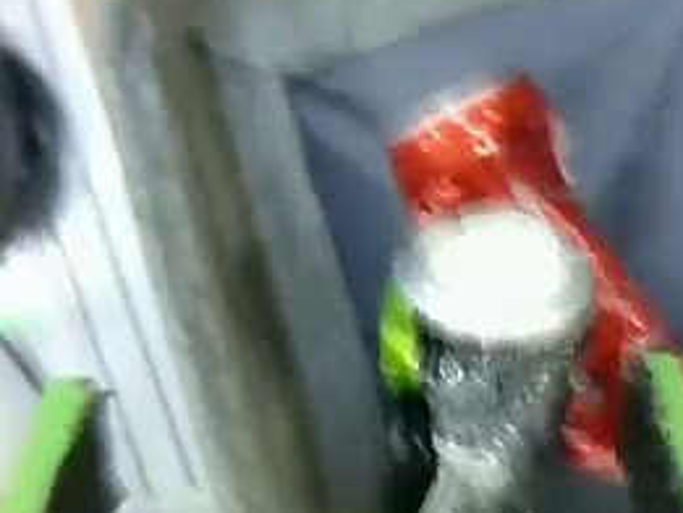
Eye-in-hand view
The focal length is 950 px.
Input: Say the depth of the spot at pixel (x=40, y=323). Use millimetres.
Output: 533 mm
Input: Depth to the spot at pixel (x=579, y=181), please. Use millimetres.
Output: 316 mm
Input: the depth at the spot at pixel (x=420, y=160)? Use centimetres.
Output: 27.9 cm
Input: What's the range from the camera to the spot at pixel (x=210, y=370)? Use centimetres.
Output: 28.3 cm
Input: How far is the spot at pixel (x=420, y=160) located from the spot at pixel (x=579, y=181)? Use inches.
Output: 2.7 in
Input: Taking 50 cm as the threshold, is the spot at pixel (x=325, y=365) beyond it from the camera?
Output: no
